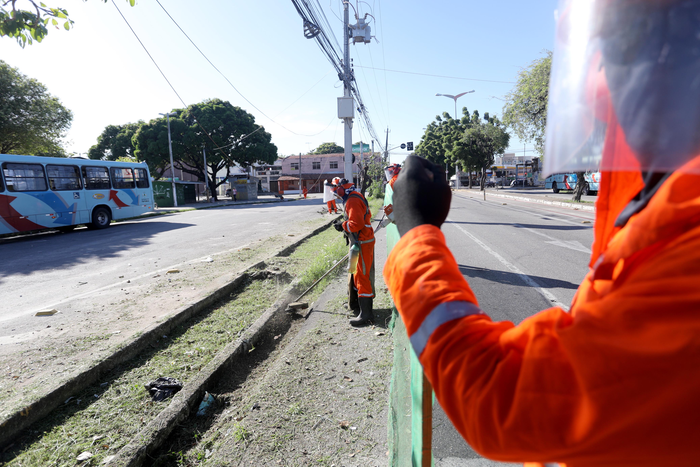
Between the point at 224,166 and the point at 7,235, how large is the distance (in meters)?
26.1

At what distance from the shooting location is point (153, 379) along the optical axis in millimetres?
3661

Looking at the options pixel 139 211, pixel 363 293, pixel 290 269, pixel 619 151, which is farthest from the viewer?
pixel 139 211

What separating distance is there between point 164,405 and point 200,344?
1182 mm

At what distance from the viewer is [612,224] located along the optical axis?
0.75m

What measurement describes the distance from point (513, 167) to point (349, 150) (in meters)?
51.7

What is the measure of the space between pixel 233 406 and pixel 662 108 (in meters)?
3.48

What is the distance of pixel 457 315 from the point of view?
0.66 metres

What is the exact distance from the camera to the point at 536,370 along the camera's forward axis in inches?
21.8

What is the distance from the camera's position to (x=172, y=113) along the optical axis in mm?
35807

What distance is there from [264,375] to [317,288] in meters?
2.95

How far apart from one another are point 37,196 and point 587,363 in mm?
17111

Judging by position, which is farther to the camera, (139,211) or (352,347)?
(139,211)

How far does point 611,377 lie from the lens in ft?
1.62

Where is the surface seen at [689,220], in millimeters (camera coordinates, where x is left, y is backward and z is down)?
(-422, -482, -16)

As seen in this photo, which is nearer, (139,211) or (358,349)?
(358,349)

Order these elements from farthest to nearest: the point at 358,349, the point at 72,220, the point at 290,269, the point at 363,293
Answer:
the point at 72,220
the point at 290,269
the point at 363,293
the point at 358,349

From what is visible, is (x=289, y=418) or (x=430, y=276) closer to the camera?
(x=430, y=276)

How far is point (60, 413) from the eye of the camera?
317 centimetres

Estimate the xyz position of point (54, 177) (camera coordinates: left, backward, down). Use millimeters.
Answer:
(10662, -14378, -2034)

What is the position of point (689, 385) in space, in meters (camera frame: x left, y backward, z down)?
(-0.40, -0.45, 0.18)

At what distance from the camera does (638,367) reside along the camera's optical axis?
0.48m

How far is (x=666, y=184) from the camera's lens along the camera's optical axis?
522mm
